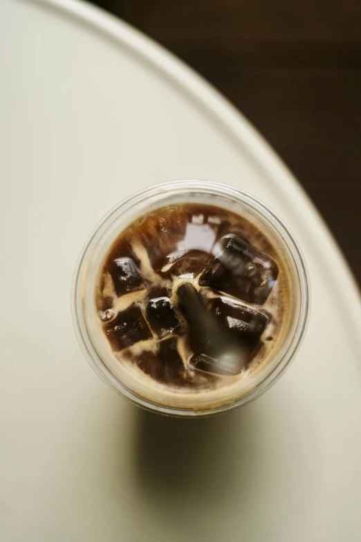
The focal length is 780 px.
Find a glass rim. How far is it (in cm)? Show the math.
Pixel: (169, 192)
Edge pixels: (84, 351), (291, 233)
Apparent size = sqrt((291 - 84)^2 + (351 - 233)^2) = 238 px
True size ≈ 9.3 cm
Distance = focal length * true size / apparent size = 780 * 9.3 / 238 = 30.5 cm
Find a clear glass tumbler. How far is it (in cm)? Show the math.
Pixel: (95, 267)
Edge pixels: (86, 356), (292, 236)
Apparent size = sqrt((292 - 86)^2 + (356 - 236)^2) = 238 px
True size ≈ 9.3 cm
Distance = focal length * true size / apparent size = 780 * 9.3 / 238 = 30.5 cm
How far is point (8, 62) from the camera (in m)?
0.317
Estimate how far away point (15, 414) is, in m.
0.311
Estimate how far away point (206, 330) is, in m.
0.297
